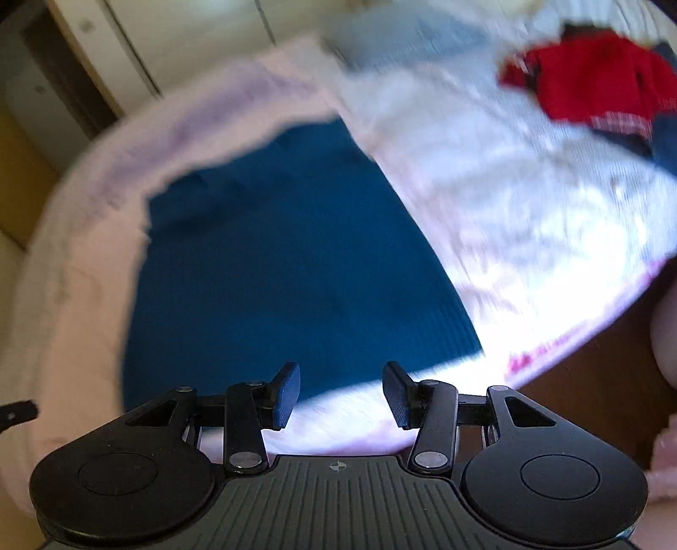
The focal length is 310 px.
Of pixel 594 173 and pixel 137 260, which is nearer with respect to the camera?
pixel 594 173

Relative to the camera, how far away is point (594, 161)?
350 millimetres

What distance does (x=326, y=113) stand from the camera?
0.585m

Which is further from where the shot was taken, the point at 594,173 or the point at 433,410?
the point at 594,173

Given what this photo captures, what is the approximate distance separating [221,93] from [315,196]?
1.629 ft

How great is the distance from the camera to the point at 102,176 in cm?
62.8

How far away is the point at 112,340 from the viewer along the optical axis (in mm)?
431

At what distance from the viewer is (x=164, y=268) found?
45.5 centimetres

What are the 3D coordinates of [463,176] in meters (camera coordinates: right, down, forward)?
(0.178, -0.166, 0.404)

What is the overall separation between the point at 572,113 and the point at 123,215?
0.995 m

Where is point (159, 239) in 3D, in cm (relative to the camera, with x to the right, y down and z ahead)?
(-33.2, -9.6, 50.2)

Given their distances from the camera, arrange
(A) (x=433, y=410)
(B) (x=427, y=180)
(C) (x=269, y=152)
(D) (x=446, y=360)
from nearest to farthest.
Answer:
1. (A) (x=433, y=410)
2. (D) (x=446, y=360)
3. (B) (x=427, y=180)
4. (C) (x=269, y=152)

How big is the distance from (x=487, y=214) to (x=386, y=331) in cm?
20.4

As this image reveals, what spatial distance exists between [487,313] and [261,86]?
0.747m

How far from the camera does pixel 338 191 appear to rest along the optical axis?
44.1cm

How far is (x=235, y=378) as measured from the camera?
1.097 ft

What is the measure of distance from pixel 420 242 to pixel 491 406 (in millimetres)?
311

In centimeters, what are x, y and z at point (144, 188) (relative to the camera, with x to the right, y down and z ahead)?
(-48.4, -25.6, 63.8)

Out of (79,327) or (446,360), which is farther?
(79,327)

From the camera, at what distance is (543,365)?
0.929 feet

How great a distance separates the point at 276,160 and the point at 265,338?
1.095 ft

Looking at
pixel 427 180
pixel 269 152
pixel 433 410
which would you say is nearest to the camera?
pixel 433 410

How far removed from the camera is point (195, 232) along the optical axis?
480mm
